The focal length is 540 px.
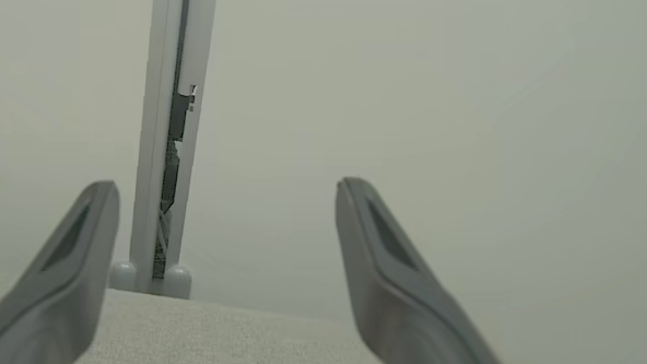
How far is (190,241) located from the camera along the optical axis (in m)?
0.751

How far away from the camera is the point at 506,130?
29.52 inches

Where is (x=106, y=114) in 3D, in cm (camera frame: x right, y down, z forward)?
(-27.5, -8.4, 65.6)

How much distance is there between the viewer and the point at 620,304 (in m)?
0.871

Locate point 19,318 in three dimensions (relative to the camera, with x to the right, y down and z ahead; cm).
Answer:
(-4.0, 1.9, 6.9)

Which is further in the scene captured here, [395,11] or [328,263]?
[328,263]

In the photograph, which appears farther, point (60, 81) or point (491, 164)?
point (491, 164)

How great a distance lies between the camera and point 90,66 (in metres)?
0.629

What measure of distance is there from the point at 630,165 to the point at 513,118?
17.3cm

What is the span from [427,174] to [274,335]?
0.378m

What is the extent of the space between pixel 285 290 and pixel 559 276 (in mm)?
376

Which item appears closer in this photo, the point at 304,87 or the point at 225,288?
the point at 304,87

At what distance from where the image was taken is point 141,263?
2.458 feet

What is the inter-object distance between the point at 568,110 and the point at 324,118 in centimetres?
31.0

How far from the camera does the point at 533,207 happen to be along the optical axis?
2.610 feet

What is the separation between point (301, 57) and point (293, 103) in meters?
0.060

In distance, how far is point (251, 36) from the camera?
0.657 meters

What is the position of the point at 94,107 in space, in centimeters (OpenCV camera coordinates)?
(-29.0, -9.2, 65.0)

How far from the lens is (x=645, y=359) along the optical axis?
35.94 inches

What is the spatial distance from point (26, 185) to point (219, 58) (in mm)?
309

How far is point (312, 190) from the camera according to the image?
74.5 cm
